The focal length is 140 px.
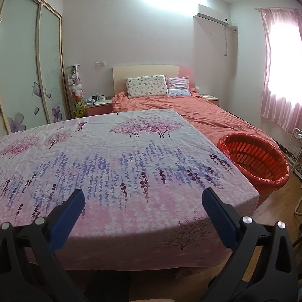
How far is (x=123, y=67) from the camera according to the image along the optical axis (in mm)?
2038

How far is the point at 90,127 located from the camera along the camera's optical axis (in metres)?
0.51

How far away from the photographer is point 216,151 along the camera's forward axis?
355mm

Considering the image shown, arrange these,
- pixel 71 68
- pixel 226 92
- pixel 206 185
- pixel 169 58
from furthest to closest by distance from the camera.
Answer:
1. pixel 226 92
2. pixel 169 58
3. pixel 71 68
4. pixel 206 185

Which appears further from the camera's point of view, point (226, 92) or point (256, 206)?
point (226, 92)

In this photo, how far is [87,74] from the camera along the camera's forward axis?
1.98 metres

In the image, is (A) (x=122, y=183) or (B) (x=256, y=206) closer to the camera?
(A) (x=122, y=183)

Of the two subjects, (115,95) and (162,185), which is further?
(115,95)

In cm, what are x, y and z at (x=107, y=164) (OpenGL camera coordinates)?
(-9.8, -3.2, -31.7)

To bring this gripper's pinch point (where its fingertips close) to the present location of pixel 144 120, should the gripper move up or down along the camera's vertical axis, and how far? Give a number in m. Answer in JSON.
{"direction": "up", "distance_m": 0.156}

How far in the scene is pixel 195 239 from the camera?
8.49 inches

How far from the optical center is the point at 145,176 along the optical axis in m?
0.28

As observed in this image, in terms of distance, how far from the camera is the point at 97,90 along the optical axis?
217.5 cm

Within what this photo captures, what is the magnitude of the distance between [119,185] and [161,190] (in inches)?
3.13

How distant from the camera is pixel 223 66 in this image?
2425 mm

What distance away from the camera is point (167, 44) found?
2.02 metres

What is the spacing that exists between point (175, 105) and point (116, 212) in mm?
1748

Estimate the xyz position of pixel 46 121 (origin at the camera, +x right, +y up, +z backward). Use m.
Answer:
(-1.302, 0.373, -1.420)

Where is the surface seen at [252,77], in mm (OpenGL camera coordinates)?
(2045, 1464, -2037)

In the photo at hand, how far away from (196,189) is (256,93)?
2.95 metres

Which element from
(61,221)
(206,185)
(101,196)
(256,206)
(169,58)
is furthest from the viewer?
(169,58)

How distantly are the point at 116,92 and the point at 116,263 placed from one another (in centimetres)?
236.3

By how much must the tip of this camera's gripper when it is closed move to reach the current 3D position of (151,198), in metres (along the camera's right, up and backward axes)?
(0.008, -0.046, -0.108)

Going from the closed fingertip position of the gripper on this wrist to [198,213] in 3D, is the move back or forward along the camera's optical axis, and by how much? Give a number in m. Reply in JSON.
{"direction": "forward", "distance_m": 0.077}

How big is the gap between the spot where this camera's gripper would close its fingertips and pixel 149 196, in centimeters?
11.9

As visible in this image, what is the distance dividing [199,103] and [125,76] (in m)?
1.24

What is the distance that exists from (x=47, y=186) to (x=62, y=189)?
46 millimetres
